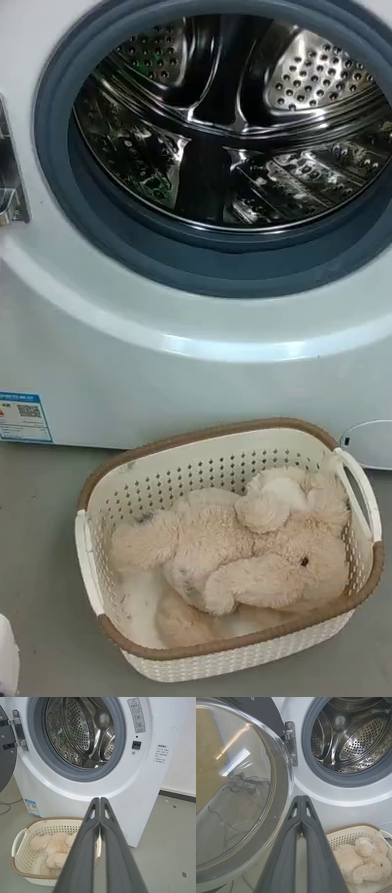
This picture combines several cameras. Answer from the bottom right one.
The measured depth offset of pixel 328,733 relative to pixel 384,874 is 298 mm.
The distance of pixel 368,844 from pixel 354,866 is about 99 mm.
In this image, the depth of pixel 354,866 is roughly 445 mm.
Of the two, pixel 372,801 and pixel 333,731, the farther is pixel 333,731.
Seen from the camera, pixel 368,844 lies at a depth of 478 mm.
